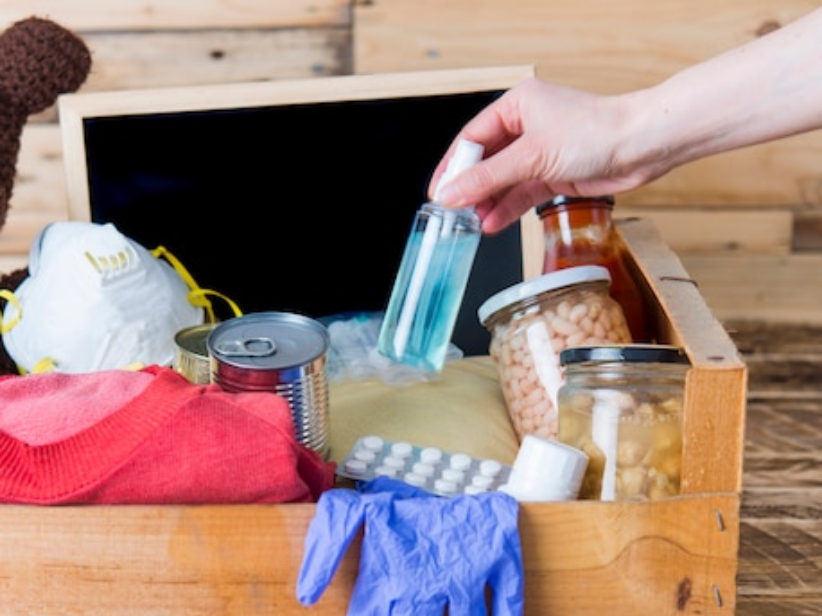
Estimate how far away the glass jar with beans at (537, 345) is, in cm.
100.1
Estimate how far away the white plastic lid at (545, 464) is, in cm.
86.7
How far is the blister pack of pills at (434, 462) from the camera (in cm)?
96.1
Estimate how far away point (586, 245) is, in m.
1.08
